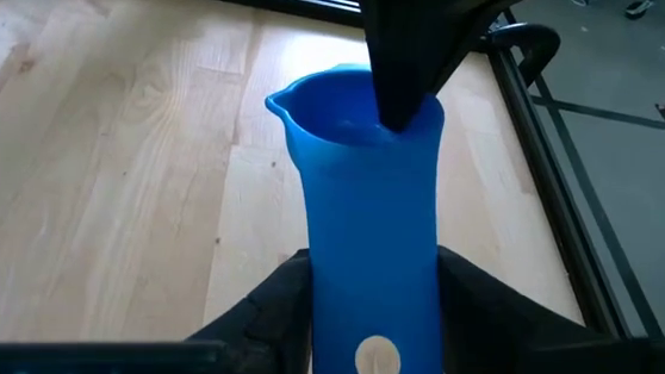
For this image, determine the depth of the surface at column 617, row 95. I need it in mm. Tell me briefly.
Roughly 2207 mm from the viewpoint.
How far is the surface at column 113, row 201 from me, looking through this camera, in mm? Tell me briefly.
The depth is 276 mm.
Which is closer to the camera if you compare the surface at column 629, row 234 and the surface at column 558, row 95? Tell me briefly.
The closer one is the surface at column 629, row 234.
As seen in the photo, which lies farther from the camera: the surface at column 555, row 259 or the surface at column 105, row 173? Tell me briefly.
The more distant is the surface at column 555, row 259.
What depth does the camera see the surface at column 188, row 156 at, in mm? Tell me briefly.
Somewhere near 313 mm.
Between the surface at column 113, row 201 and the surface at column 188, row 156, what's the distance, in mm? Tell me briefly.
roughly 66 mm
